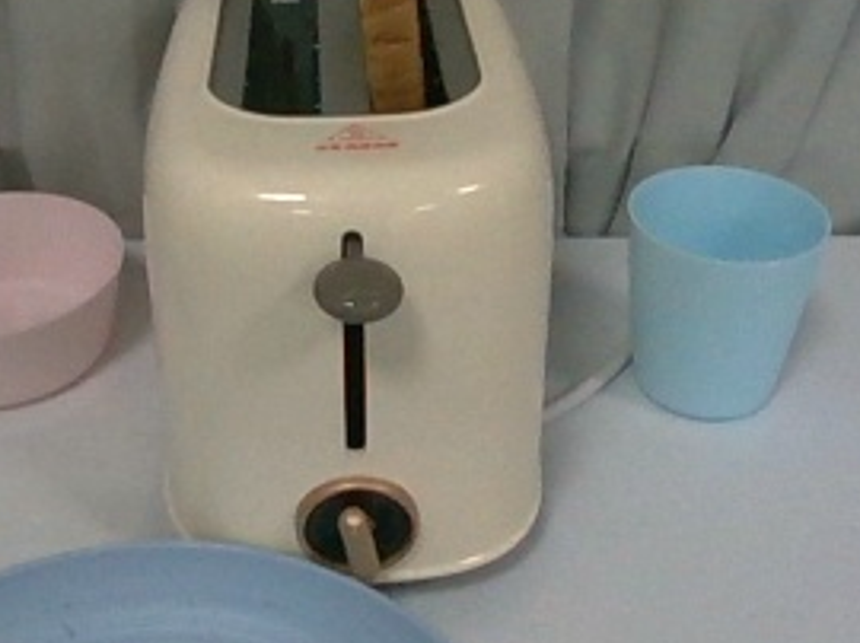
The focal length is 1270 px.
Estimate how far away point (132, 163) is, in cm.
59.4
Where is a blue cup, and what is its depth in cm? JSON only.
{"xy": [715, 272], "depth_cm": 46.8}
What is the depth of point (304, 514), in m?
0.398
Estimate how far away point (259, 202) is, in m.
0.361
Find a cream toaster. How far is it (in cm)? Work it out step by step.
Pixel: (351, 256)
Opposite edges: (148, 265), (549, 265)
Span in the image = 549 - 148 = 401 px
Physical span ≈ 12.1 cm
Distance = focal length · physical span / span in the image = 1270 · 12.1 / 401 = 38.3 cm
